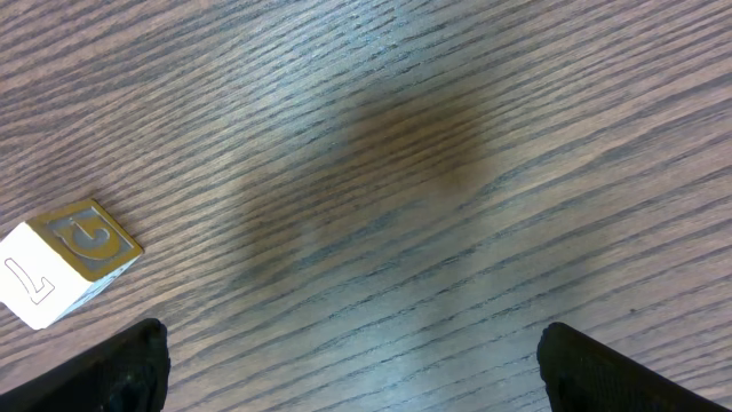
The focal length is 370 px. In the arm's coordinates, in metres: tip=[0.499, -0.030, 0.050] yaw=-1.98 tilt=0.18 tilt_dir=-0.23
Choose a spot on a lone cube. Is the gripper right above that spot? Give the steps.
Lone cube: at (66, 258)
Where the gripper would land: (367, 258)
Gap right in the image ~ -0.099 m
Gap up in the image ~ 0.009 m
Image right, in the arm's axes = (cos(yaw), sin(yaw)) = (cos(-1.98), sin(-1.98)) = (-0.398, -0.917)
Image up, in the arm's axes = (-sin(yaw), cos(yaw)) = (0.917, -0.398)
Move = gap right * image right + gap up * image up = -0.099 * (-0.398, -0.917) + 0.009 * (0.917, -0.398) = (0.048, 0.087) m
Goal = tip + move = (0.499, -0.030) + (0.048, 0.087) = (0.547, 0.057) m
Distance to move = sqrt(0.048**2 + 0.087**2) = 0.099 m
Lined up (within 0.02 m)? 0.099 >= 0.02, so no
